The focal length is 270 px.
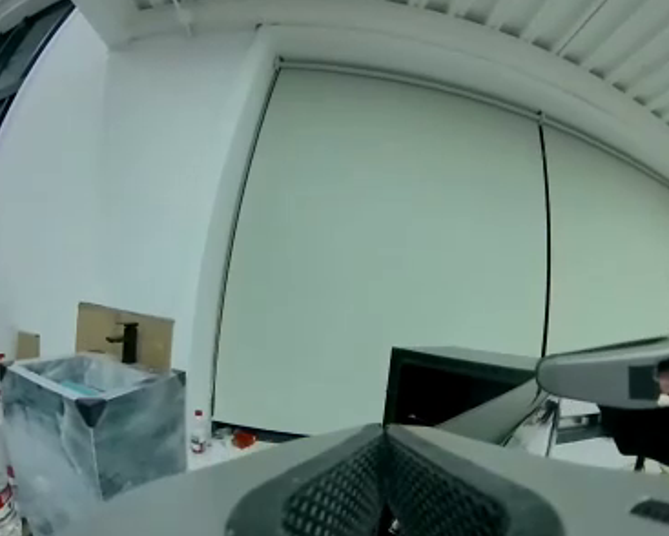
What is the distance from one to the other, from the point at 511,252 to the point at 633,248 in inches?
44.69

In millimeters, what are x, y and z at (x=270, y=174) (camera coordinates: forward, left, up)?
(1452, 345, 499)

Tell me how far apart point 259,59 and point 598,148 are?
238.1 centimetres

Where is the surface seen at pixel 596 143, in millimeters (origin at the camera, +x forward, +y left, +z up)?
(1416, -1895, 992)

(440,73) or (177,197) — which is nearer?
(177,197)

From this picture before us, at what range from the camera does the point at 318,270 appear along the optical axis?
1355mm

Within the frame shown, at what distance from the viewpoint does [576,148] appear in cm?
142.8

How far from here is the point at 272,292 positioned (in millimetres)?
1349

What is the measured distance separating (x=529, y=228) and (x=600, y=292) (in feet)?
2.202

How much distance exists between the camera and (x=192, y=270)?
3.818ft

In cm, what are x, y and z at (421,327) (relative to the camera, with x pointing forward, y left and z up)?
(128.2, -42.5, -29.2)

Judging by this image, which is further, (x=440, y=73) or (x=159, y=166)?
(x=440, y=73)

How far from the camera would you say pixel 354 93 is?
1.523 m

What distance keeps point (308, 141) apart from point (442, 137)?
759 mm

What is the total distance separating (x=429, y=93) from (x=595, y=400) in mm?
1886

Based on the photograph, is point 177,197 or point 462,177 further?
point 462,177

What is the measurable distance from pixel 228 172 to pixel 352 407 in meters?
1.285

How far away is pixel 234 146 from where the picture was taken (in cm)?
130.5

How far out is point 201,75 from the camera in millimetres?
1355

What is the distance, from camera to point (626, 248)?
4.228 feet

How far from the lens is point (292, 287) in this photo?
1348 millimetres
